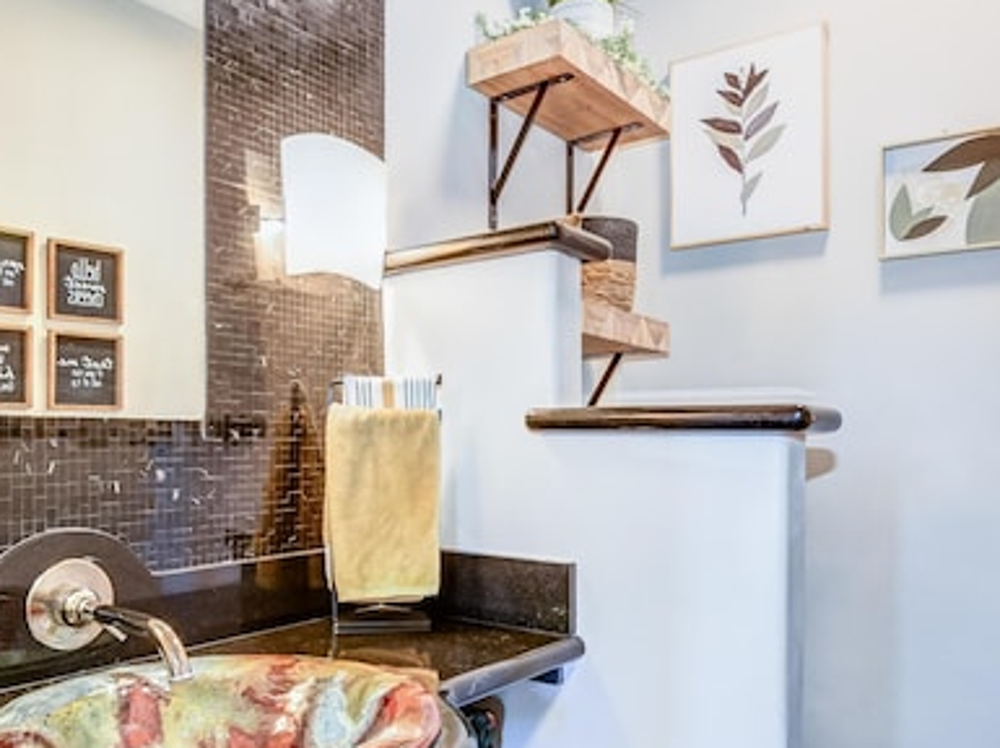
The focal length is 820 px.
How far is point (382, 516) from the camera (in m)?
1.351
